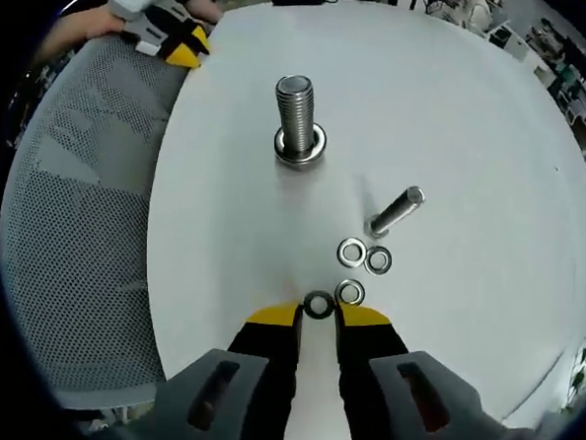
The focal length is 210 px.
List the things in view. In view are two bolts, several metal washers, a white table, a grey mesh chair, a gripper with yellow-tipped fingers, and part of another yellow-tipped gripper beside someone's hand.
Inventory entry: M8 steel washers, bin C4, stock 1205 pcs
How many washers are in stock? The entry lists 1205 pcs in stock.
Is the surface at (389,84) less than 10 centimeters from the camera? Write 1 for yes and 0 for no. 0
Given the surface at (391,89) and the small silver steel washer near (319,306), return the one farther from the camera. the surface at (391,89)
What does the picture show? A gripper with yellow-tipped fingers holds a small metal ring over a white table with bolts and washers on it.
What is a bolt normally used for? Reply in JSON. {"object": "bolt", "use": "fastening parts together"}
